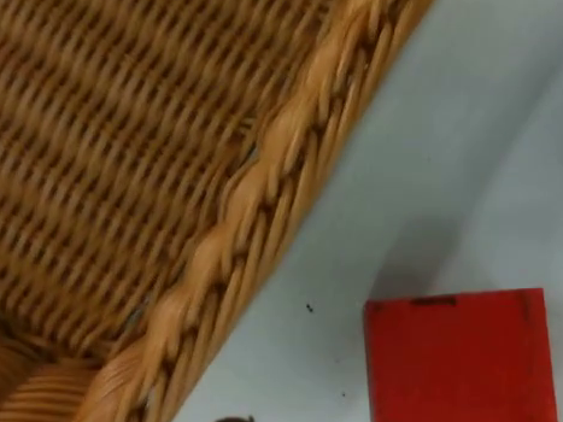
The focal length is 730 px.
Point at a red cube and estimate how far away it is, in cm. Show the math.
Position in the image: (462, 382)
Opposite edges: (368, 394), (552, 379)
Apparent span = √((552 - 368)² + (394 - 379)²) = 185 px
Actual span ≈ 4.9 cm
Distance from the camera = focal length · actual span / apparent span = 730 · 4.9 / 185 = 19.3 cm
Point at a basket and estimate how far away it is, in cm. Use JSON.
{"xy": [252, 214], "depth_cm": 19.2}
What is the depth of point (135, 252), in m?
0.248
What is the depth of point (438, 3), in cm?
25.9
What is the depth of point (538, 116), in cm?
25.2
